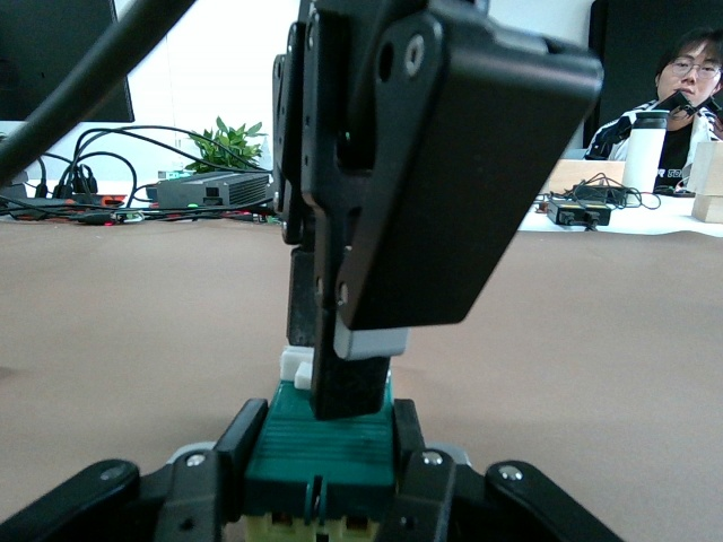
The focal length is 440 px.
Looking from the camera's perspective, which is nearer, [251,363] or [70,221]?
[251,363]

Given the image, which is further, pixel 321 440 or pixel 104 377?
pixel 104 377

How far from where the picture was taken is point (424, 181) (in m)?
0.086

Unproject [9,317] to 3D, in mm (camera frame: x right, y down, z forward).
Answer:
(-243, 28, 297)

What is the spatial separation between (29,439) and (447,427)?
0.174 metres

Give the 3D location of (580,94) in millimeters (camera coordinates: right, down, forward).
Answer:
(40, -34, 81)

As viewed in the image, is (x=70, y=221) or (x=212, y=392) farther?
(x=70, y=221)

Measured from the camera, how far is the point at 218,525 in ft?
0.281

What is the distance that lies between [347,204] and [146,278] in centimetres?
33.4

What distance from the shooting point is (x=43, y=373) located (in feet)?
0.746

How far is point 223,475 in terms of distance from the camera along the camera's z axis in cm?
11.2

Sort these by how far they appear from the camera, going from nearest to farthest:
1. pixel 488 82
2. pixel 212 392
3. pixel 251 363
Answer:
pixel 488 82
pixel 212 392
pixel 251 363

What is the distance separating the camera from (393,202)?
0.291 ft

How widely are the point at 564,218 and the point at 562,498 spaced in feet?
2.367

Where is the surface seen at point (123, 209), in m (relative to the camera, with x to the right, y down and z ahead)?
(-0.349, -0.097, 0.629)

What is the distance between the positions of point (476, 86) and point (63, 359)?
10.30 inches

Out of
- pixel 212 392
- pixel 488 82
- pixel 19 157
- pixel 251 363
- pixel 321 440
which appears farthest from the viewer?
pixel 251 363

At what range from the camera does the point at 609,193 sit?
3.401 ft

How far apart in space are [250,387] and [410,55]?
18.1cm

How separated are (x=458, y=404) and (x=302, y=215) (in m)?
0.122

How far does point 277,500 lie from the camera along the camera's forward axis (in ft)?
0.392

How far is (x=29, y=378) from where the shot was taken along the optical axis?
22.2cm

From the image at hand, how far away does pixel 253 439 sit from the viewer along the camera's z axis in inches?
5.59
